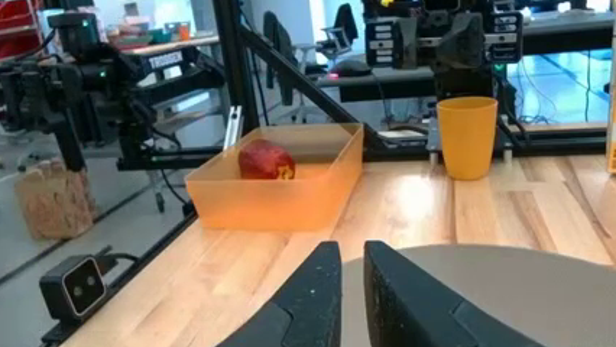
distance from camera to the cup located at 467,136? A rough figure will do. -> The depth is 62 cm.
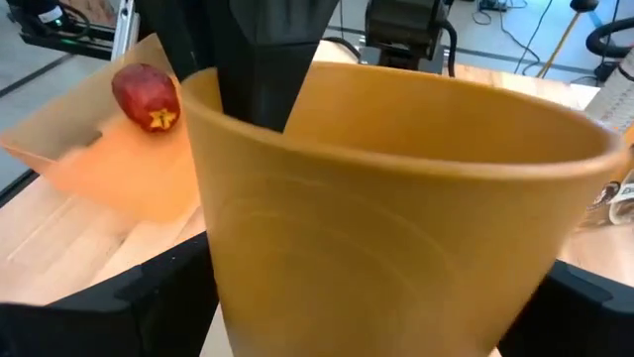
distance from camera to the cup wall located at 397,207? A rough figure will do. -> The depth is 4 cm.
